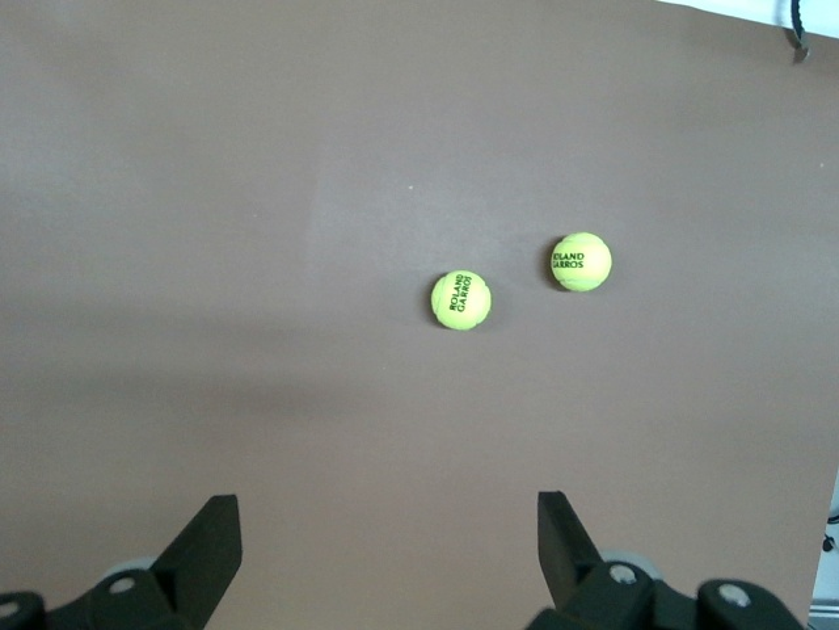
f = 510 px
**Width across the yellow-green tennis ball at pixel (462,301), please.**
6.6 cm

**What's the distance to the yellow-green tennis ball at pixel (462,301) from the camera position?**
56.0 cm

